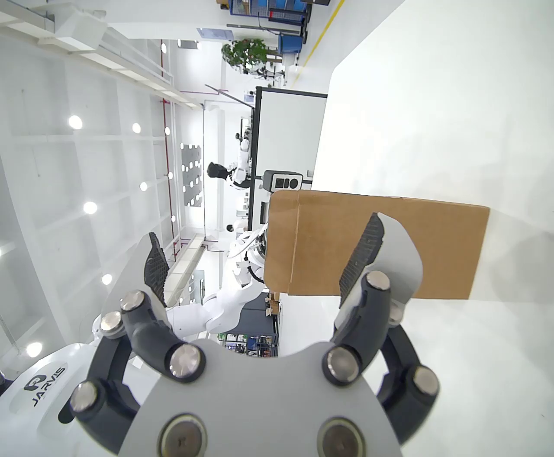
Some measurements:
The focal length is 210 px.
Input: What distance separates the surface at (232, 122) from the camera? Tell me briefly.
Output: 6.06 m, roughly.
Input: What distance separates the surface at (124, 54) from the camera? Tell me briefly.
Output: 3.89 m, roughly.
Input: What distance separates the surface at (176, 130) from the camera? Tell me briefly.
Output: 6.05 m, roughly.
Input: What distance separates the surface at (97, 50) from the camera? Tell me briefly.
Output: 3.26 m, roughly.
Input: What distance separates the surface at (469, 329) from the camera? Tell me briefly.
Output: 0.16 m, roughly.
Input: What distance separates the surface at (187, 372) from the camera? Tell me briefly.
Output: 0.05 m, roughly.
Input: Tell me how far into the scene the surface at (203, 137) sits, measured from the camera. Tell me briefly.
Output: About 6.16 m from the camera.
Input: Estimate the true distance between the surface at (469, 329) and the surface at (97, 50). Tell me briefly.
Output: About 5.29 m, straight-line.
